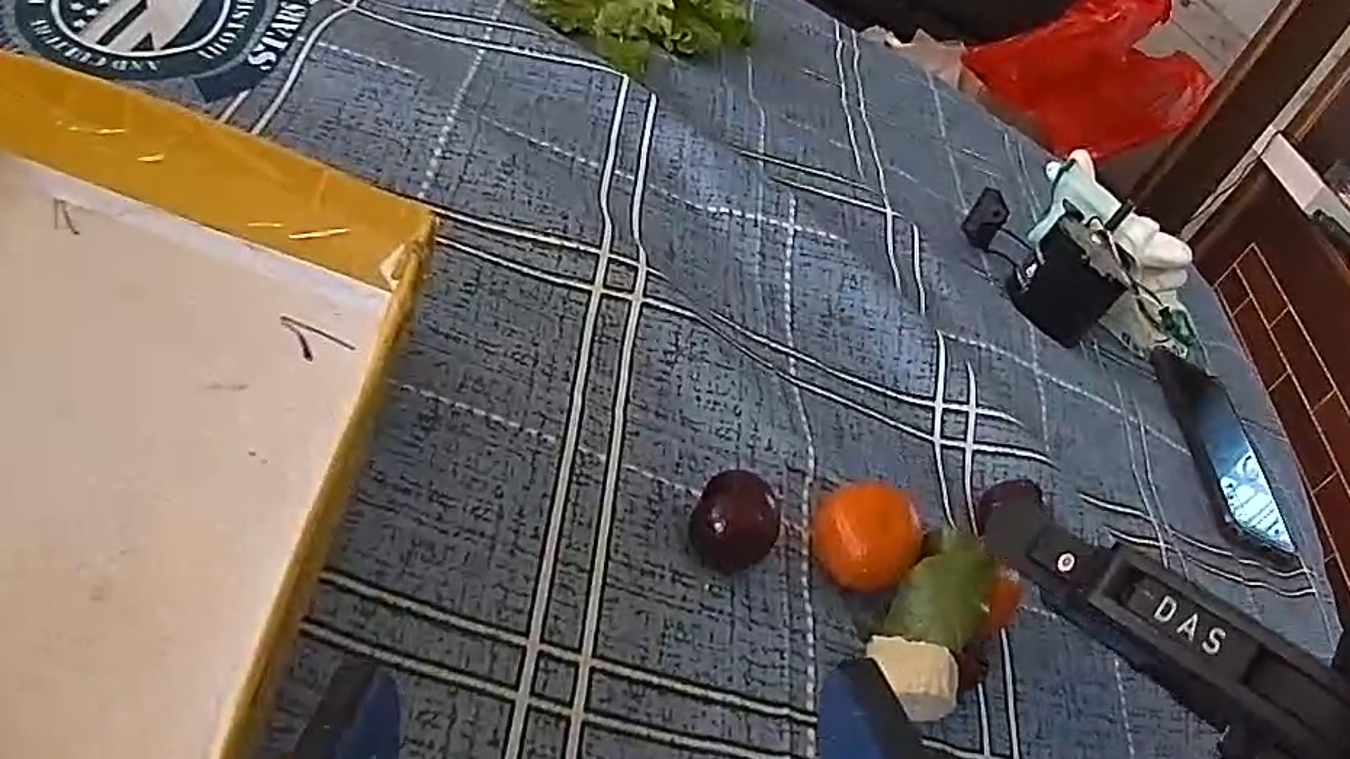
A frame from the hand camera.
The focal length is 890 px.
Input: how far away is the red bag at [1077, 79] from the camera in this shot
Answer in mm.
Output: 1045 mm
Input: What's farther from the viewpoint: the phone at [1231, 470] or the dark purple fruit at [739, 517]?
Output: The phone
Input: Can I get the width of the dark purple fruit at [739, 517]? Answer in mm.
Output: 26 mm
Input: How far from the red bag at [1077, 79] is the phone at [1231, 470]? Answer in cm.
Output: 84.9 cm
